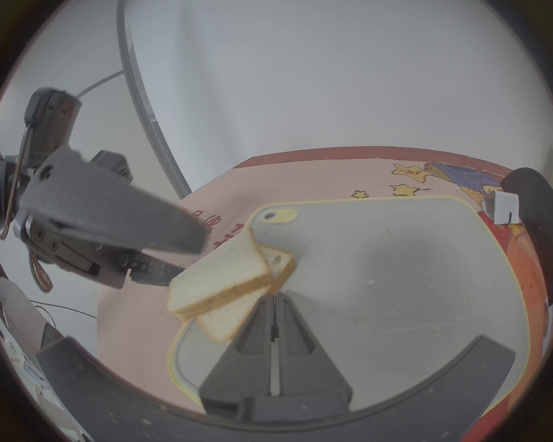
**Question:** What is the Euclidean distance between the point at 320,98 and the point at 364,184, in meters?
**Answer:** 0.297

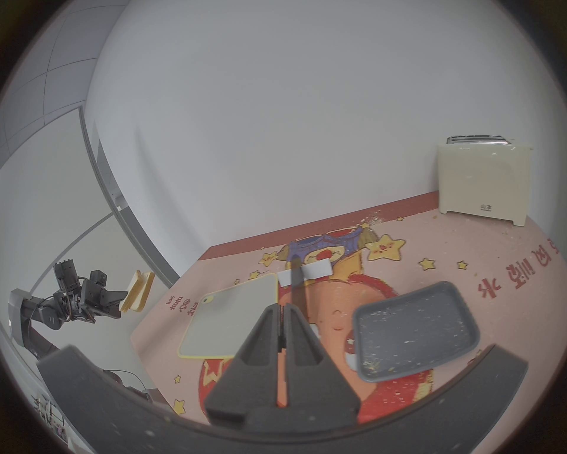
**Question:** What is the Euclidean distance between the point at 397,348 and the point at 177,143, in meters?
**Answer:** 0.898

